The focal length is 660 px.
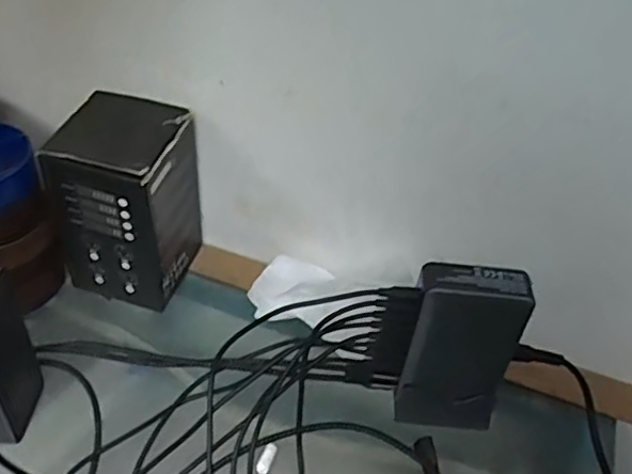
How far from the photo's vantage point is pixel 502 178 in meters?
0.49

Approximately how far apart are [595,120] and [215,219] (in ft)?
1.08

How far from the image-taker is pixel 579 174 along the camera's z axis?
47.3 centimetres

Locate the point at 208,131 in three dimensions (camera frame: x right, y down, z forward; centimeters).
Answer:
(-8.7, -8.5, 53.2)

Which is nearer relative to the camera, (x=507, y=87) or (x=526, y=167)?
(x=507, y=87)

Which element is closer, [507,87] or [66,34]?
[507,87]

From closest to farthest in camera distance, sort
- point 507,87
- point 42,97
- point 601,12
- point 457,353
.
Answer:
point 601,12 < point 507,87 < point 457,353 < point 42,97

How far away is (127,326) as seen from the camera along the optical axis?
0.73m

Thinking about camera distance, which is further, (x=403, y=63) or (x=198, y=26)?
(x=198, y=26)

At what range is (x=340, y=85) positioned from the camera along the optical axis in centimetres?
45.8

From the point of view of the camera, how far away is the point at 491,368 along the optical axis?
0.47 metres

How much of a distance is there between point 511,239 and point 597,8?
0.20 metres

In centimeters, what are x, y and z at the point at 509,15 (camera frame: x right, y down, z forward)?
(11.5, -13.1, 39.2)

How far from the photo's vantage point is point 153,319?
72.4 centimetres

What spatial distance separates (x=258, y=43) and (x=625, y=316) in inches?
14.19

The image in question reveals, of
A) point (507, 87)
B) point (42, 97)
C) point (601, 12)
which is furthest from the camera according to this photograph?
point (42, 97)

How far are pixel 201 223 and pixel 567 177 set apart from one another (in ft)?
1.05

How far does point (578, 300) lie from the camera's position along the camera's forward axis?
0.55 meters

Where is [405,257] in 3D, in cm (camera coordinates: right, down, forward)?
(7.3, 1.7, 54.2)

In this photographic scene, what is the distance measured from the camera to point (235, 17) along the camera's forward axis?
1.542ft

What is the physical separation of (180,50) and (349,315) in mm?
237

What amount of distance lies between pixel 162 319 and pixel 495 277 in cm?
41.6

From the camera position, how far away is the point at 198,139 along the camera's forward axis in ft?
1.77
